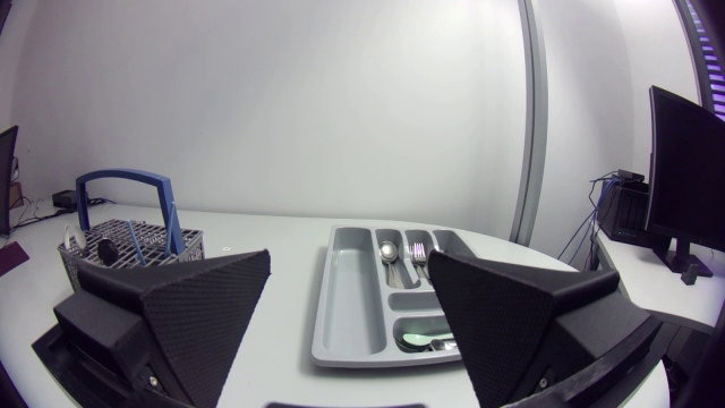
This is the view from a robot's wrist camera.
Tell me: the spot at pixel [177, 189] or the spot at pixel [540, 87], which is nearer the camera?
the spot at pixel [540, 87]
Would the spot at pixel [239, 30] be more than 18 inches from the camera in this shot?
yes
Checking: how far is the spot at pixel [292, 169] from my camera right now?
30.8 inches
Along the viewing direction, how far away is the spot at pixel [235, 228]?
25.9 inches
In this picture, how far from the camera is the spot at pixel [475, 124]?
31.0 inches
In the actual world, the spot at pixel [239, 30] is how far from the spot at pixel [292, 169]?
20.1 inches
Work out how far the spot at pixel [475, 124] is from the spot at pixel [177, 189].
41.9 inches
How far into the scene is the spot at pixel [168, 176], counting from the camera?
29.6 inches
